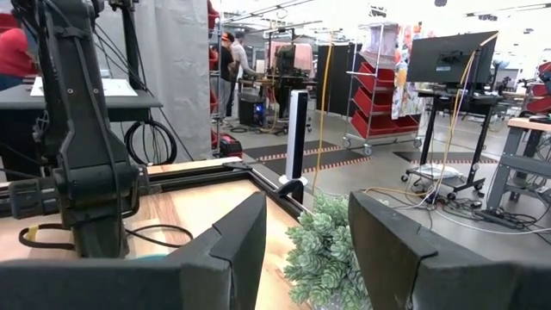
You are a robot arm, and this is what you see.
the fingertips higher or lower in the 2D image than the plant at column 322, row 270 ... higher
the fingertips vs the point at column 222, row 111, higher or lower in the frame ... lower
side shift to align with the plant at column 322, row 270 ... right 29 millimetres
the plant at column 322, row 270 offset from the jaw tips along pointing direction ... 112 millimetres
